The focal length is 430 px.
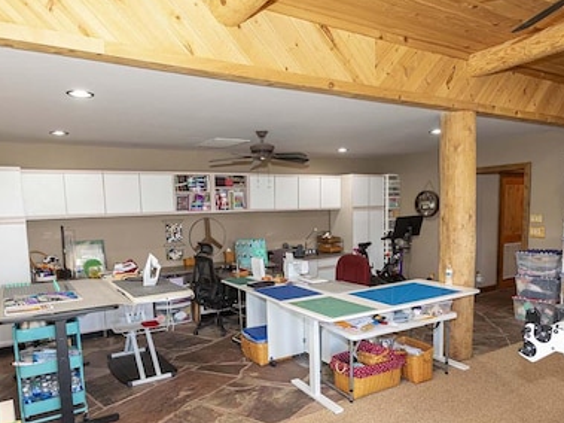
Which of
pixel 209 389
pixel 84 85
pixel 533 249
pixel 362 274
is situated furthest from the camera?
pixel 533 249

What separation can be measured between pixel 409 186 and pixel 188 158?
3822 mm

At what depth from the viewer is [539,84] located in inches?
180

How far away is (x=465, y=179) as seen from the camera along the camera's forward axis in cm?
400

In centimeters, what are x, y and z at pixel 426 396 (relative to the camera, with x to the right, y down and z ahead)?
(118, 152, 337)

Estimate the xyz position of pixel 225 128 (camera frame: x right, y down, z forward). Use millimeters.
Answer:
(-615, -878, 4790)

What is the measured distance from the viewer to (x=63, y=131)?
4.74 m

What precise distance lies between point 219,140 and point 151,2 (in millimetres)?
2854

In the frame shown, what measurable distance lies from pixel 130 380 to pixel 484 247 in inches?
234

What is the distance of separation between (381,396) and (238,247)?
3.53 metres

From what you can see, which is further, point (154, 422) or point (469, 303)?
point (469, 303)

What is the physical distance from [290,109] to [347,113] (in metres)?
0.60

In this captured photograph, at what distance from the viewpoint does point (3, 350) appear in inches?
191

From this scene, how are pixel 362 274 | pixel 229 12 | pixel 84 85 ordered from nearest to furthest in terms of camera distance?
pixel 229 12, pixel 84 85, pixel 362 274

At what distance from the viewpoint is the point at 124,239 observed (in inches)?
238

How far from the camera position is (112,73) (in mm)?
2817

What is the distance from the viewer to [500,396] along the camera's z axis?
332 centimetres

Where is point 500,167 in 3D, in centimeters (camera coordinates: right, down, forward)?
(313, -61, 622)

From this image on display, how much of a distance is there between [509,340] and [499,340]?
0.11m

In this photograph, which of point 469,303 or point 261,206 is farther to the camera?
point 261,206

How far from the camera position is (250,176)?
6617 mm

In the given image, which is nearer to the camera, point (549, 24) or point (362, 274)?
point (549, 24)

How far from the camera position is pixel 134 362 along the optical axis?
14.2ft
